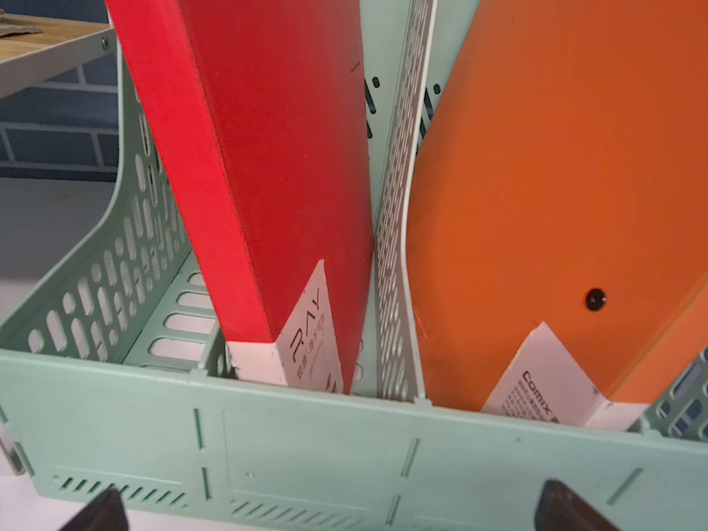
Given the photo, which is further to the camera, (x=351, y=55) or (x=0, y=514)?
(x=351, y=55)

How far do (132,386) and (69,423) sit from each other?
4.0 cm

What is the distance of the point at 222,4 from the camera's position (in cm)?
10.9

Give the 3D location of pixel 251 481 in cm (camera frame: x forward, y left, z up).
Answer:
(17.1, 4.4, -8.4)

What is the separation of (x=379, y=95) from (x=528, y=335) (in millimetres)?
224

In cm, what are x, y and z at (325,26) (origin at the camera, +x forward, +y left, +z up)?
(20.2, 1.5, 10.9)

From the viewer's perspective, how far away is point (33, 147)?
1.427 feet

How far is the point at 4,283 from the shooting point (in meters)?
0.300

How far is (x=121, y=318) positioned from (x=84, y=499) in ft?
0.321

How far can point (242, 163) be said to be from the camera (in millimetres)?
122

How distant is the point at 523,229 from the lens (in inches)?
8.07

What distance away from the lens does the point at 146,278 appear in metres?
0.278

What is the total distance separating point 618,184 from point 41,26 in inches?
12.34

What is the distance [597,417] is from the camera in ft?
0.518

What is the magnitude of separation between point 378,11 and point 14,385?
311mm

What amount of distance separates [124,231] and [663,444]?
0.275m

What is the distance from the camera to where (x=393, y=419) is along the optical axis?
14.9 centimetres

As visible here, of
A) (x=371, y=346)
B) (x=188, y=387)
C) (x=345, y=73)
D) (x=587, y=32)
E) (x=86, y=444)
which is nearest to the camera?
(x=188, y=387)

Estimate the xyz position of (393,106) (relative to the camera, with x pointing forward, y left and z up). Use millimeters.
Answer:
(343, -31, 121)

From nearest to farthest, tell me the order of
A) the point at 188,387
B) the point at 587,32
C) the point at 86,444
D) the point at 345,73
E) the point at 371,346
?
1. the point at 188,387
2. the point at 86,444
3. the point at 587,32
4. the point at 345,73
5. the point at 371,346

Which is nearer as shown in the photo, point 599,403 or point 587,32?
point 599,403

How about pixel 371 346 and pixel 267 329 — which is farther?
pixel 371 346

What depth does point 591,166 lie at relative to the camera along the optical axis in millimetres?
174
